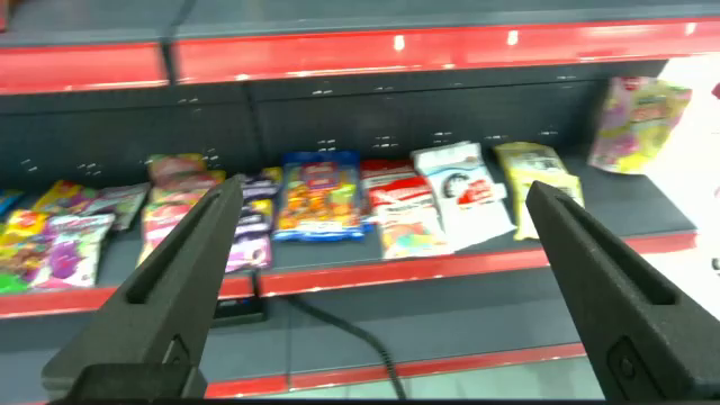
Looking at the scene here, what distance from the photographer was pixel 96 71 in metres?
0.359

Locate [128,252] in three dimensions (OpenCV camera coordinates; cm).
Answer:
(-42.8, 7.9, 68.9)

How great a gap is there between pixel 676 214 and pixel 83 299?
115.1 cm

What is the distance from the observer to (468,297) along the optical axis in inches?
41.50

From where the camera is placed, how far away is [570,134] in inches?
34.65

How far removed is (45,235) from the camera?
2.291 feet

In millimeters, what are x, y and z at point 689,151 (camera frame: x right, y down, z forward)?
(734, -132, 808)

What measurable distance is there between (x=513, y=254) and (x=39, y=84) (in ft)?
2.355

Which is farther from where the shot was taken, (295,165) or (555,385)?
(555,385)

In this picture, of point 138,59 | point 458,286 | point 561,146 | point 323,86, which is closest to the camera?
point 138,59

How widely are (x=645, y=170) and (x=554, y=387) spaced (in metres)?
0.614

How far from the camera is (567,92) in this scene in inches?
31.30

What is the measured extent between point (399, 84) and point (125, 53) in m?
0.505

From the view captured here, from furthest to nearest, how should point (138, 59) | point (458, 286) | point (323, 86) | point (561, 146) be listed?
point (458, 286) → point (561, 146) → point (323, 86) → point (138, 59)

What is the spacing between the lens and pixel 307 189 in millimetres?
743

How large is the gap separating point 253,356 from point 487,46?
88.5cm

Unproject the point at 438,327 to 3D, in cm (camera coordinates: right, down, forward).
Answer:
(21.9, 31.9, 100.0)

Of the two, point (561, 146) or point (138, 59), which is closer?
point (138, 59)

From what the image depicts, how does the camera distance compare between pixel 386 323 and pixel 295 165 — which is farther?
pixel 386 323

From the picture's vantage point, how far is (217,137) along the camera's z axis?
2.559 feet

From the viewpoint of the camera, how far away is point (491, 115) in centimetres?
81.7

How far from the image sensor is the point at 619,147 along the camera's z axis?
31.51 inches

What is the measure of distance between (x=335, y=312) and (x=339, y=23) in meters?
0.806
